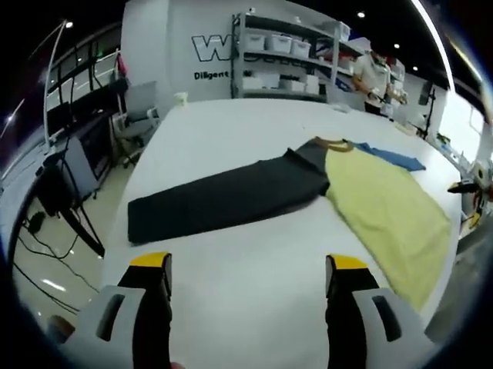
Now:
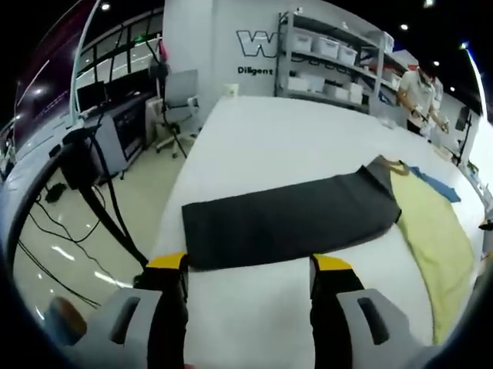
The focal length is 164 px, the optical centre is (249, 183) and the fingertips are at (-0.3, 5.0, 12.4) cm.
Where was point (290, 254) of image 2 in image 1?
[212, 227]
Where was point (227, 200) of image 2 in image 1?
[165, 192]
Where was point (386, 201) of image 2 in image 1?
[313, 176]
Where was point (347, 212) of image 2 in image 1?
[264, 190]
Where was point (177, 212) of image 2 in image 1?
[127, 207]
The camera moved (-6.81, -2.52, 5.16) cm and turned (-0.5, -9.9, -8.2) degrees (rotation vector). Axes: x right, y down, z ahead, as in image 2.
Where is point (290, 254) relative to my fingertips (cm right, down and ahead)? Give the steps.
Match in image 1: (212, 227)
Lens distortion: too large to triangulate
Depth by eye ≈ 15.0 cm
Right of the camera ≈ 4.0 cm
Down from the camera ≈ 7.0 cm
Offset = (right, down, depth) - fingertips = (4.0, 7.0, 15.0) - (-0.3, 5.0, 12.4) = (4.3, 2.0, 2.6) cm
Would the fingertips close on that exact spot? no
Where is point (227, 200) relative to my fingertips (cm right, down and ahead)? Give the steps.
Match in image 1: (165, 192)
Lens distortion: too large to triangulate
Depth by eye ≈ 20.5 cm
Right of the camera = (x - centre x) * depth / focal length = (227 - 249) * 20.5 / 164 = -2.8 cm
Down from the camera = (y - centre y) * depth / focal length = (200 - 183) * 20.5 / 164 = 2.1 cm
Offset = (right, down, depth) - fingertips = (-2.8, 2.1, 20.5) - (-0.3, 5.0, 12.4) = (-2.5, -2.9, 8.1) cm
Would the fingertips close on that exact spot? no
